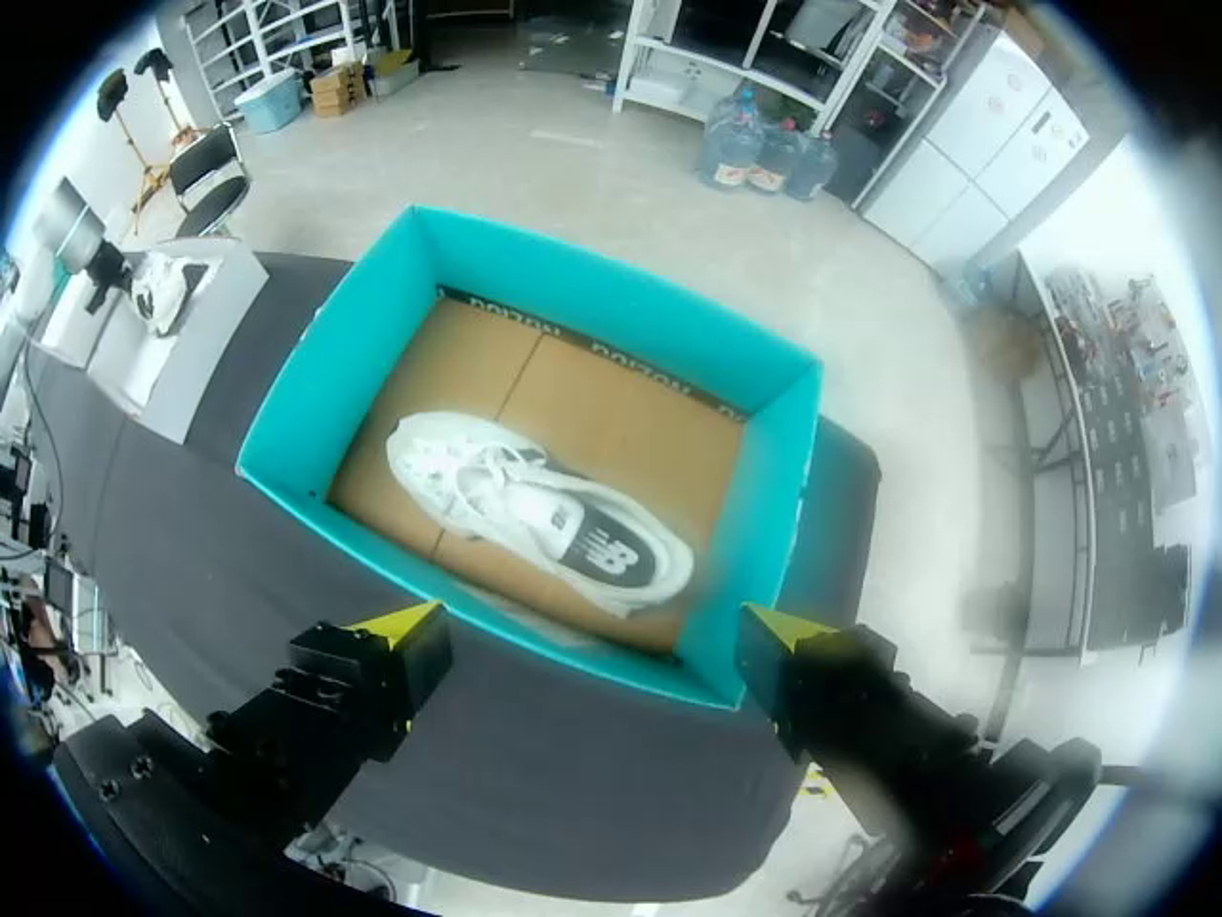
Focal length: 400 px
Question: Treated as a south-up map, would the white sneaker lie to the south of the teal shoebox?
A) yes B) no
Answer: B)

Question: If a finger tracing straight across the picture must touch the white sneaker before the teal shoebox, does it start from the left or right?
A) left B) right
Answer: A)

